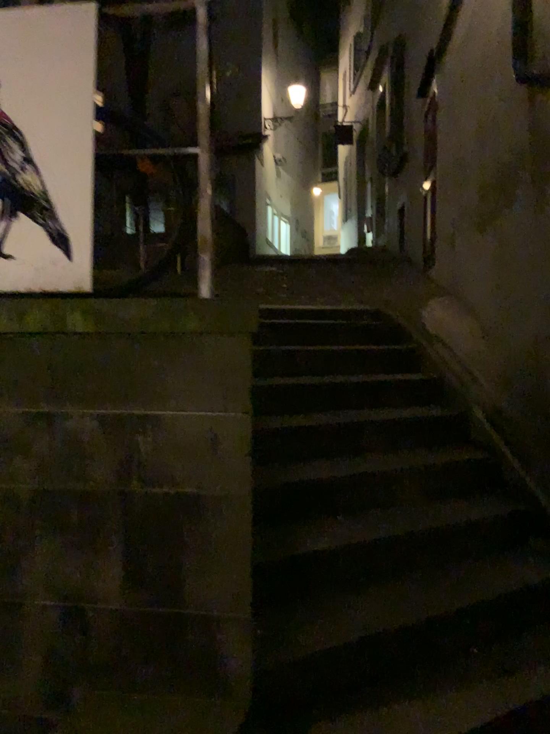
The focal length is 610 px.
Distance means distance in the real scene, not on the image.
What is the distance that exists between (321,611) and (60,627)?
898 mm

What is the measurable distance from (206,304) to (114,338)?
30cm

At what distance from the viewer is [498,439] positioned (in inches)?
135

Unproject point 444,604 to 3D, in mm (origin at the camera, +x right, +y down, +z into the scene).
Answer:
(642, 927, 2297)

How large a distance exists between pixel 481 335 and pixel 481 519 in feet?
4.96

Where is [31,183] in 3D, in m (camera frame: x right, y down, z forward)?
(-0.75, -0.54, 1.89)

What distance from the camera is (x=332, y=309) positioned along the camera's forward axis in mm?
4770

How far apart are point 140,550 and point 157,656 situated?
0.32 meters

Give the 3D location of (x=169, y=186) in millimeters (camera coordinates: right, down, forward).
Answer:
(-356, -586, 2070)

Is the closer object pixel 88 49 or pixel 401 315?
pixel 88 49

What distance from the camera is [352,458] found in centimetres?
311

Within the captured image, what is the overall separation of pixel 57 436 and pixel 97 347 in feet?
0.98

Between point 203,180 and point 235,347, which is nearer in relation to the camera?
point 235,347

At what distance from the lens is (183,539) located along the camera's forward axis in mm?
1802

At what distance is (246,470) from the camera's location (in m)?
1.78

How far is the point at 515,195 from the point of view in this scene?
349cm

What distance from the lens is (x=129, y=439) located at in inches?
71.3

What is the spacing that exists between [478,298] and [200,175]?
8.88 ft

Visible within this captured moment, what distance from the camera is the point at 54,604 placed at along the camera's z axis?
187 cm

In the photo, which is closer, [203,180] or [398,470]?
[203,180]

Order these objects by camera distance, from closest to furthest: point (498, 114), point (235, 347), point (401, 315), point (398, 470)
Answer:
point (235, 347), point (398, 470), point (498, 114), point (401, 315)

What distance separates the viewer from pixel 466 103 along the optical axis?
4.53m

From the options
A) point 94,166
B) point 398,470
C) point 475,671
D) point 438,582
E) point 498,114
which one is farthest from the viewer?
point 498,114
